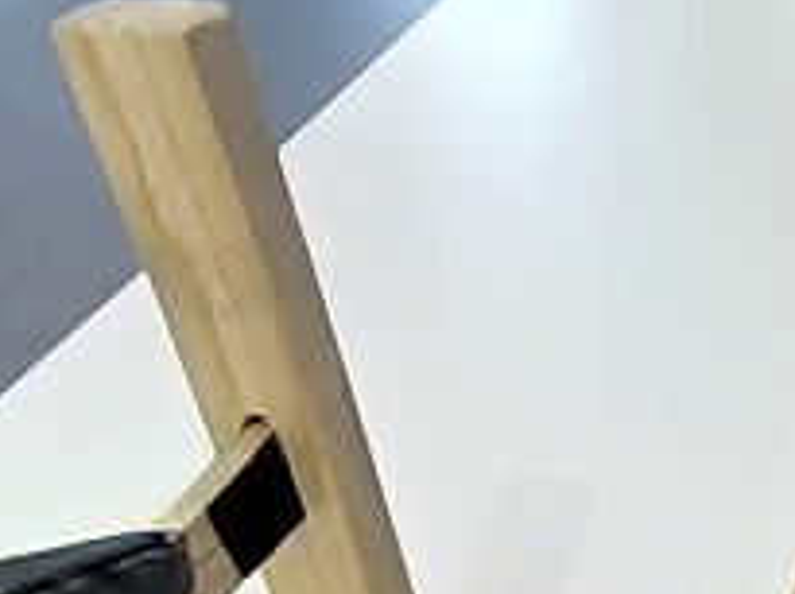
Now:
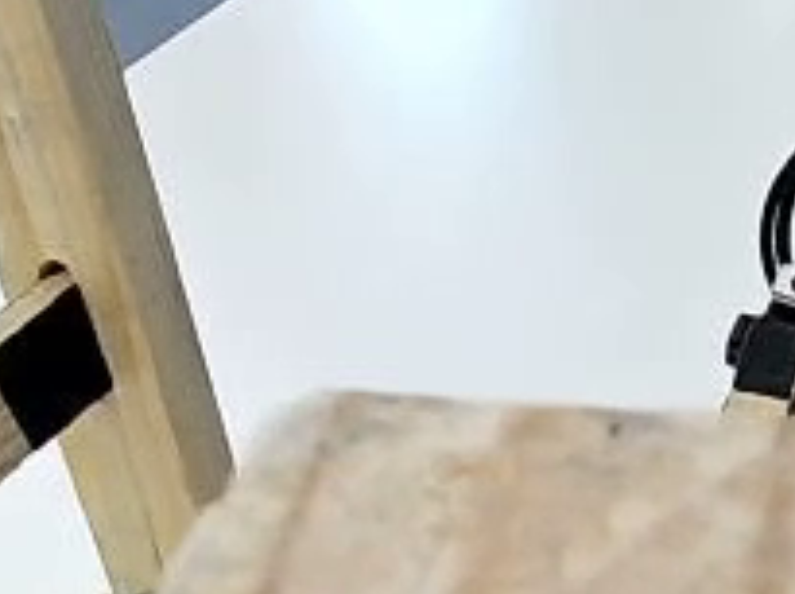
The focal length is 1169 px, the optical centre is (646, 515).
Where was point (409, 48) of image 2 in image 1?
[520, 121]
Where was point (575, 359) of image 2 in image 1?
[709, 427]
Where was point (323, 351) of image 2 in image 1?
[472, 433]
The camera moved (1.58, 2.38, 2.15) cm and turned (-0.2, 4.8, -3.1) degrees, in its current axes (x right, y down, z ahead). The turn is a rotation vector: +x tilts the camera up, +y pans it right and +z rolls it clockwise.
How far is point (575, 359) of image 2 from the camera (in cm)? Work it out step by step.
In image 1: (709, 427)
Lens distortion: small
Without the rotation = (709, 427) rotated by (0.2, -4.8, 3.1) degrees = (616, 424)
Shift in y = 424 - 359 = 65 px
Pixels from centre = 424 - 515 = -91 px
Depth = (focal length · move down - pixels from centre · move ahead) / shift = (1169 · 2.38 - (-91) · 2.15) / 65 = (2782.22 - (-195.65)) / 65 = 2977.87 / 65 = 45.8 cm
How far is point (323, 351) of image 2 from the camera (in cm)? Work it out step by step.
In image 1: (472, 433)
Lens distortion: small
Without the rotation = (472, 433) rotated by (0.2, -4.8, 3.1) degrees = (375, 415)
Shift in y = 415 - 351 = 64 px
Pixels from centre = 415 - 515 = -100 px
Depth = (focal length · move down - pixels from centre · move ahead) / shift = (1169 · 2.38 - (-100) · 2.15) / 64 = (2782.22 - (-215)) / 64 = 2997.22 / 64 = 46.8 cm
